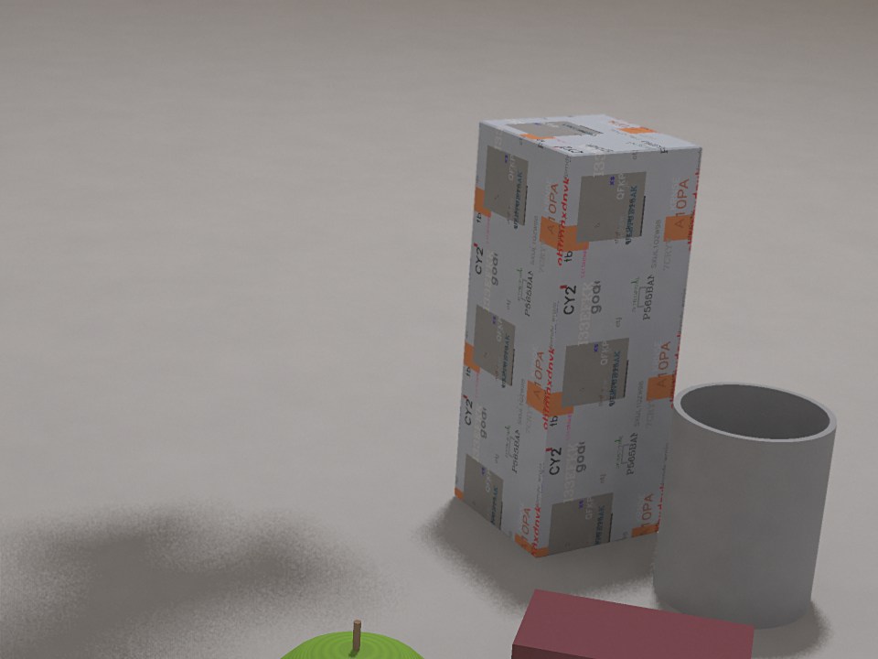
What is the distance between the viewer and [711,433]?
2.127ft

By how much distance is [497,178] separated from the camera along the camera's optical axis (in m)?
0.712

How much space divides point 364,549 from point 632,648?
20.7 centimetres

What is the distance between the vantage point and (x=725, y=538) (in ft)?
2.155

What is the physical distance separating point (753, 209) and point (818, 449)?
78.2 cm

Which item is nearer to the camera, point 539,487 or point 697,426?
point 697,426

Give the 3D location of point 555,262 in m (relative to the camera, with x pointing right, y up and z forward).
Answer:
(0.051, 0.029, 0.678)

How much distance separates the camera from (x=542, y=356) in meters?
0.695

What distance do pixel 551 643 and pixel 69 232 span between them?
76.0 cm

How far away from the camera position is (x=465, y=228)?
128.1 cm

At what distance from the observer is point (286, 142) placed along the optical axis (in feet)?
5.121

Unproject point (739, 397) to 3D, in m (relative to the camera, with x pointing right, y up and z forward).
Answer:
(0.137, -0.031, 0.706)

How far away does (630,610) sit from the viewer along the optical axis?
56.3 centimetres

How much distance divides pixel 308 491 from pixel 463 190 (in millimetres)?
670

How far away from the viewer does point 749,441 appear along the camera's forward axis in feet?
2.104

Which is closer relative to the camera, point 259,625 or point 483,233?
point 259,625

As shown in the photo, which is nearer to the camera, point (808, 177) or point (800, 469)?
point (800, 469)
